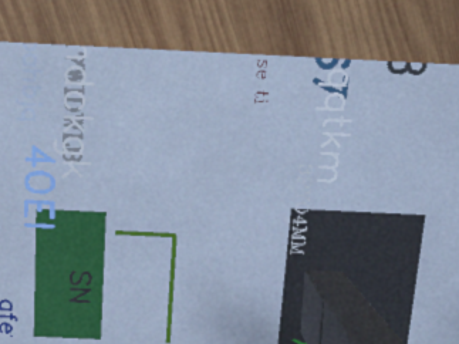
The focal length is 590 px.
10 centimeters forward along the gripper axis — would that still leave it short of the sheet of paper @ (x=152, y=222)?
No.
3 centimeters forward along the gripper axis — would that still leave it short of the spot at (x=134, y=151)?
Yes.
